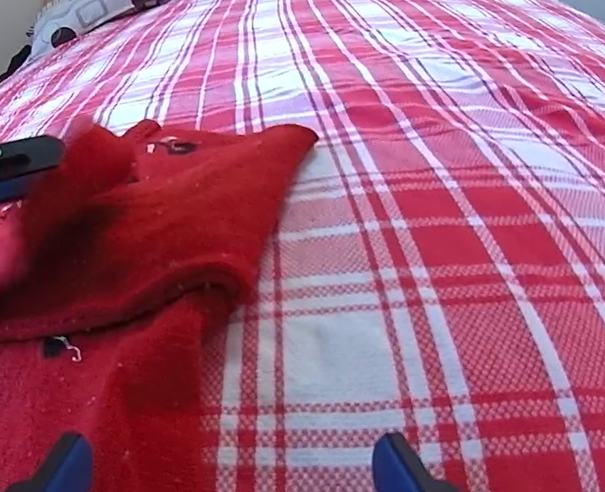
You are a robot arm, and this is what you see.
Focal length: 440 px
How much more remote from the camera is pixel 542,110 than pixel 486,197? In mm, please.
=> About 94 millimetres further away.
Please tell me the depth of the grey patterned pillow at 114,0 as seen from the camera. In mm, please.
=> Roughly 1101 millimetres from the viewpoint.
Estimate how far from the lens the red-and-white plaid bedspread at 490,194 is. In mm, please.
=> It's roughly 238 millimetres from the lens.
